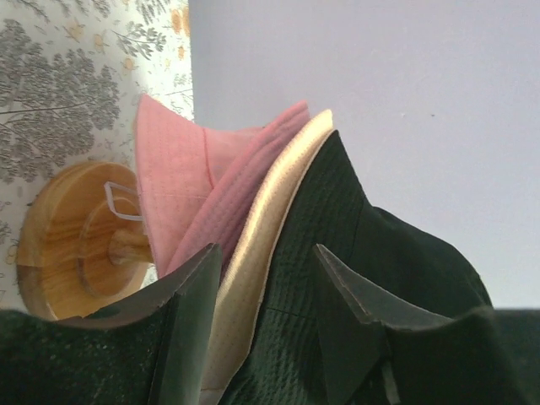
Operator: Is the surface at (290, 218) in excess of 0.11 meters from the lens?
Robot: yes
Operator: Is the surface at (232, 322) in excess of 0.081 meters from the lens?
Robot: yes
Operator: Is the surface at (156, 63) in excess of 0.2 meters from the lens?
Robot: yes
